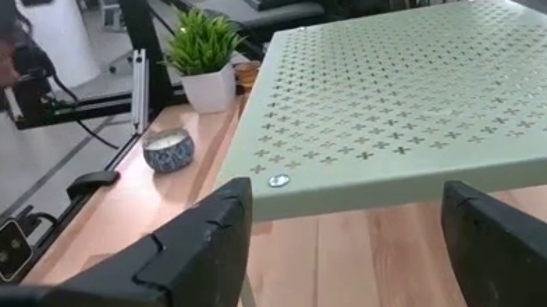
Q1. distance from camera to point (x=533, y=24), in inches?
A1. 12.3 inches

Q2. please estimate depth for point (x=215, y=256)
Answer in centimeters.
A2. 7.8 centimeters

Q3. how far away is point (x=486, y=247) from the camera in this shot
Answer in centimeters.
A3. 8.2 centimeters

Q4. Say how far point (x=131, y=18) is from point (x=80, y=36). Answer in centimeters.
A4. 355.3 centimeters

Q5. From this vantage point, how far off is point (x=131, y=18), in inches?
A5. 29.7 inches

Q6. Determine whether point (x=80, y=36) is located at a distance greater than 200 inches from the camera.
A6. no

